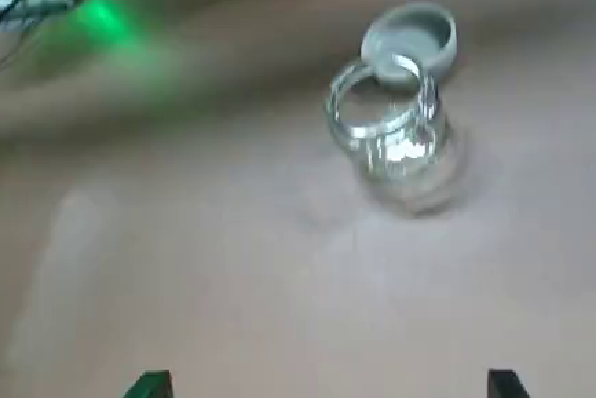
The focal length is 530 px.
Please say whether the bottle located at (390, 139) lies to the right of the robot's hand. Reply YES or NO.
YES
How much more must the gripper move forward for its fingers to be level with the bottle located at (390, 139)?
0.238 m
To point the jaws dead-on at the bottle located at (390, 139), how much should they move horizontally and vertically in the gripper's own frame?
0.027 m to the right, then 0.062 m up
